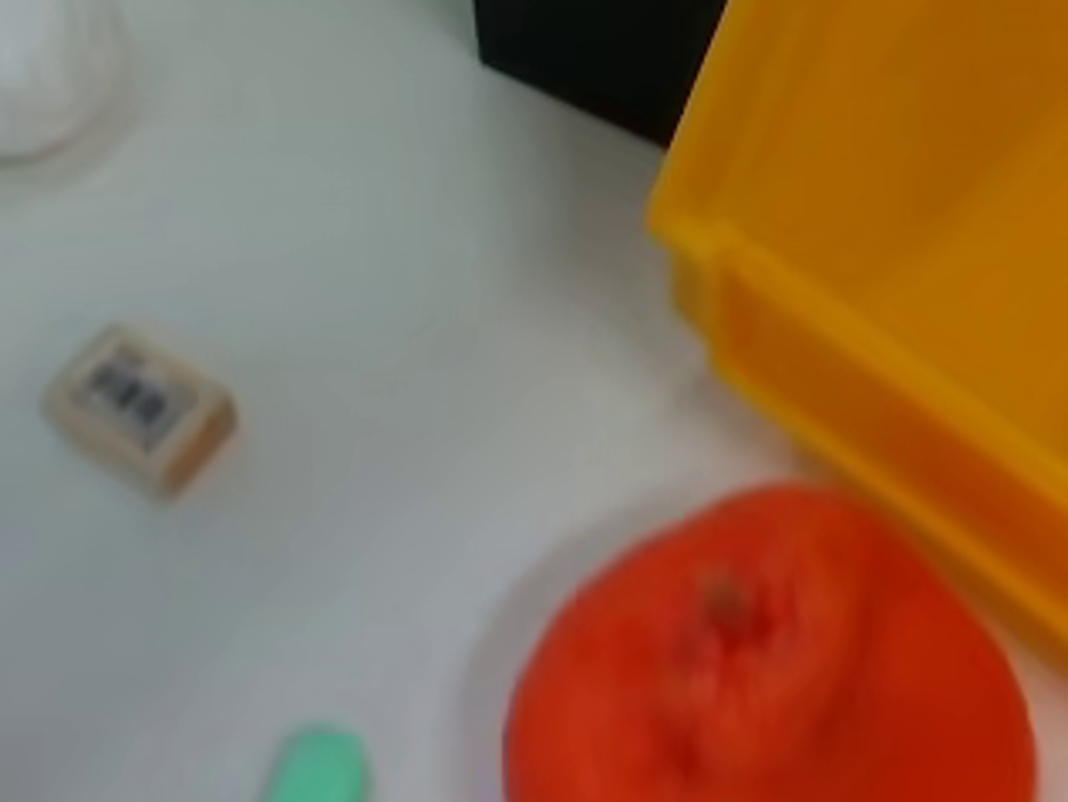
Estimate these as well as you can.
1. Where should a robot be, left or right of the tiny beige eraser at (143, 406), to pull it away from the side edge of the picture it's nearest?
right
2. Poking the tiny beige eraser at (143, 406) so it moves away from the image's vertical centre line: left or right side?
right
